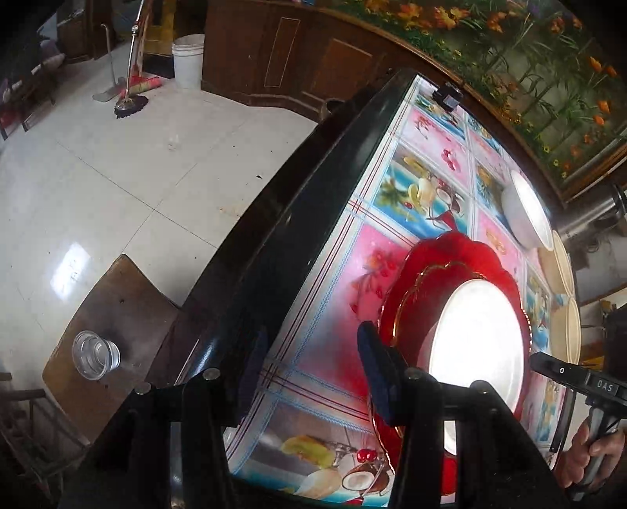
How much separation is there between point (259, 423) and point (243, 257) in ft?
0.359

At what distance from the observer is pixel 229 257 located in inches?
6.33

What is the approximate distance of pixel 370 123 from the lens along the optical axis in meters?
0.260

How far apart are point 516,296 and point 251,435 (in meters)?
0.257

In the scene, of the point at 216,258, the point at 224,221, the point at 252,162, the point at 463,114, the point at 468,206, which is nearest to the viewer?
the point at 216,258

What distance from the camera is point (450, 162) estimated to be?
0.294m

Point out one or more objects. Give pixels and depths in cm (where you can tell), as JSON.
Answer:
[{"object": "large scalloped red plate", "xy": [451, 251]}, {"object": "patterned tablecloth", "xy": [353, 274], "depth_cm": 17.8}, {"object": "clear glass", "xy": [94, 354]}, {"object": "wooden stool", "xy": [129, 305], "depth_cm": 33.1}, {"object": "white foam plate", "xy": [478, 345], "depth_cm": 13.6}]

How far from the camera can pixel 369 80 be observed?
39.52 inches

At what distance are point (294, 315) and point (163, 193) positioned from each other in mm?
1077

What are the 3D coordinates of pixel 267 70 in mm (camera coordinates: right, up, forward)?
(-264, 1123, 1044)

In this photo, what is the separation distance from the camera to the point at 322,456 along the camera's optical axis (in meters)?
0.118

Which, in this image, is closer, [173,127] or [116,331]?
[116,331]

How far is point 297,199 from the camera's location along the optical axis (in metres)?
0.186

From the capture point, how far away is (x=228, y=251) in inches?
6.43

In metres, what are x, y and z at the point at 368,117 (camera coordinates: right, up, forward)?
(0.073, 0.191, 0.265)

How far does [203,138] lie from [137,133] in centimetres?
44.7

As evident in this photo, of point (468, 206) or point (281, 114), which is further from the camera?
point (281, 114)

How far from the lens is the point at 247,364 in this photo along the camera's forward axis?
3.38 inches
